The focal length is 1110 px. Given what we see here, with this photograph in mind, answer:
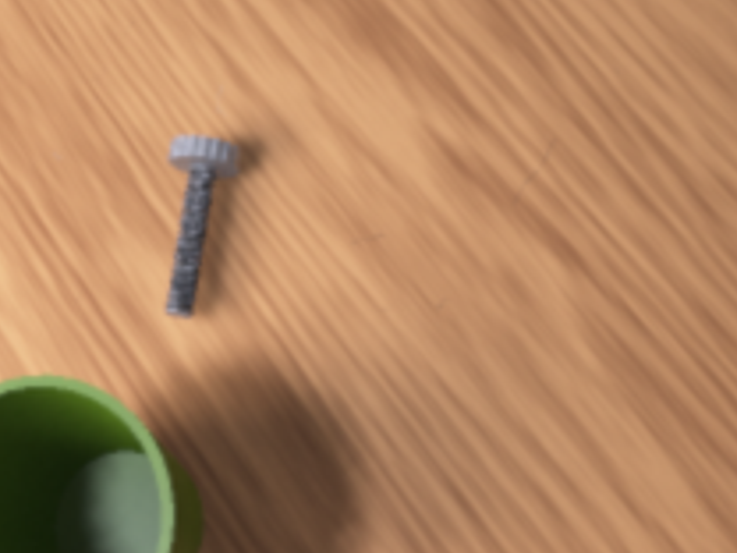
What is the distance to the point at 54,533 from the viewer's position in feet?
1.15

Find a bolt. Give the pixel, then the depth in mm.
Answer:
[196,210], 359 mm

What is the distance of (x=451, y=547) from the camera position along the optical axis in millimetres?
344

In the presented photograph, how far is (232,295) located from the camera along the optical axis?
14.47 inches

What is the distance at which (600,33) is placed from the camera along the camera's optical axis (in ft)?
1.24

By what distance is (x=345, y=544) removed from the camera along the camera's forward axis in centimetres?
34.7

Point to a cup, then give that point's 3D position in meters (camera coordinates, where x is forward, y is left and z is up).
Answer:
[44,522], at (0.344, 0.103, -0.078)

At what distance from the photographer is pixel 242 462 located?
0.35 m

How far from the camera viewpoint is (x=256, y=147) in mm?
379
